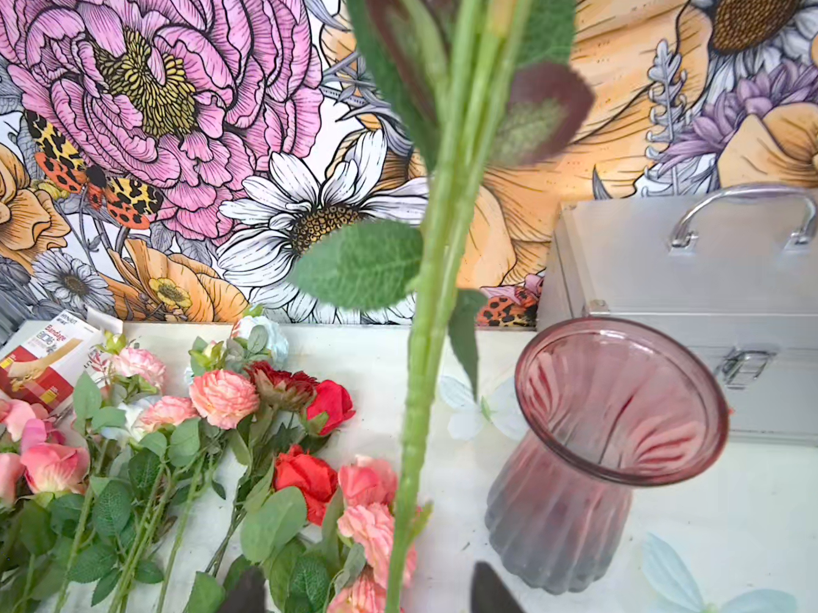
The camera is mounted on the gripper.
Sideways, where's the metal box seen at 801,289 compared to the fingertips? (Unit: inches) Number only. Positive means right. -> 12.9
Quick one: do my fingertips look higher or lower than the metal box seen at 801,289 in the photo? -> lower
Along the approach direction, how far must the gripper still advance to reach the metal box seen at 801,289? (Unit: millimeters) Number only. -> 236
